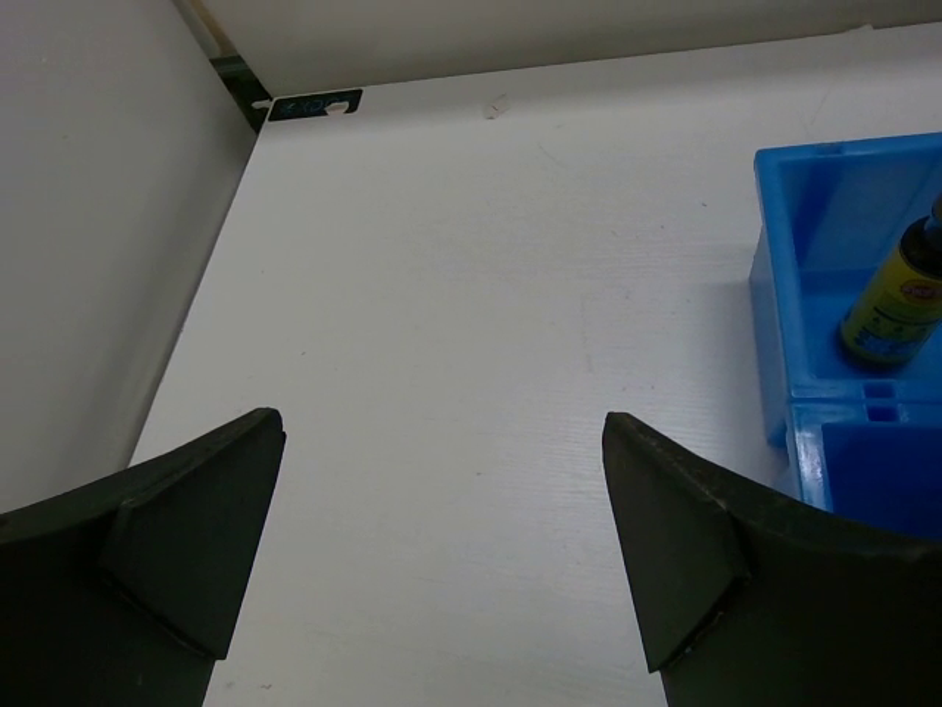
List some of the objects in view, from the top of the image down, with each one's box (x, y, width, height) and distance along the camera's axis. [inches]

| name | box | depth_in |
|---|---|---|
| blue plastic bin | [751, 133, 191, 315] | 13.6 |
| yellow bottle | [839, 194, 103, 174] | 11.9 |
| blue plastic bin | [779, 404, 163, 135] | 11.5 |

